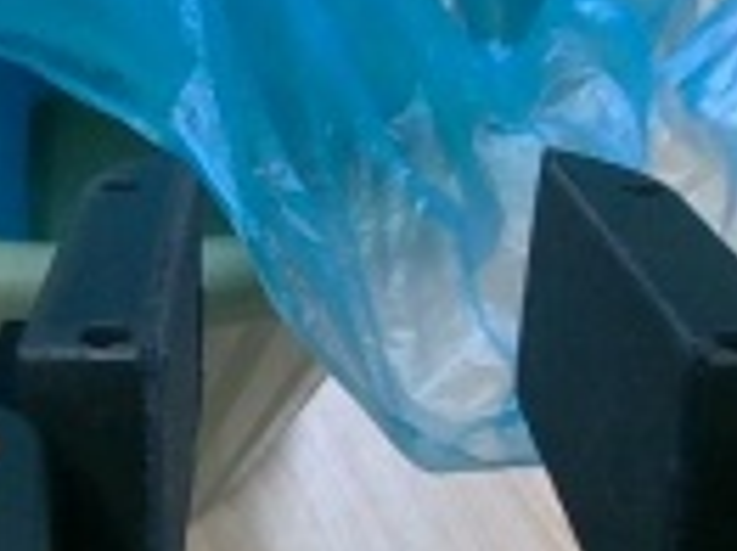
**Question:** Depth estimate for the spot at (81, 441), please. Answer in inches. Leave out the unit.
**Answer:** 3

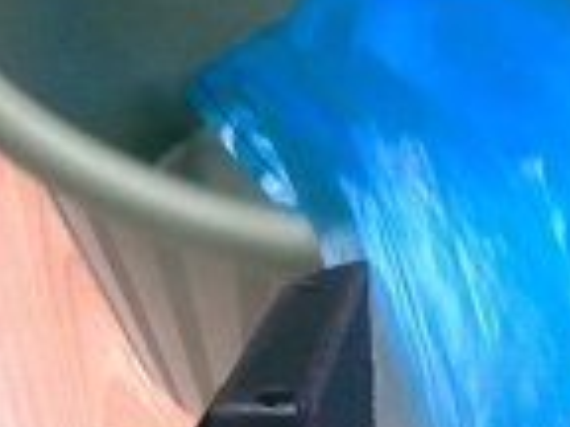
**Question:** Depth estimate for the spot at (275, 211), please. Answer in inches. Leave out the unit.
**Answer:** 6

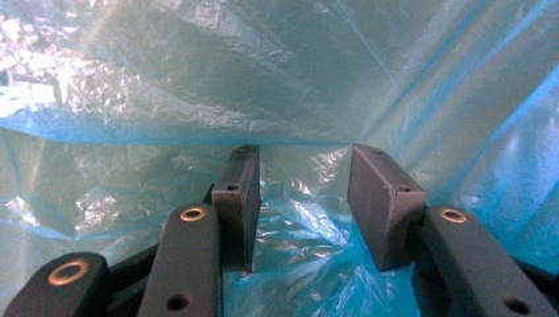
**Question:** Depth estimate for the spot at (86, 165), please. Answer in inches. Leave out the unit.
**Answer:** 6

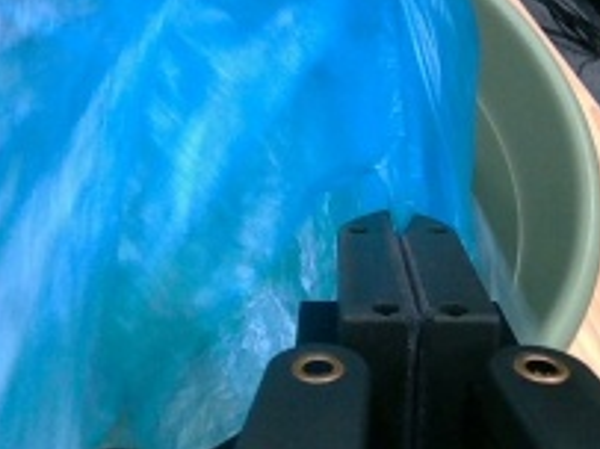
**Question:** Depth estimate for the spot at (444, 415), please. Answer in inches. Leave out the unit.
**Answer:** 3

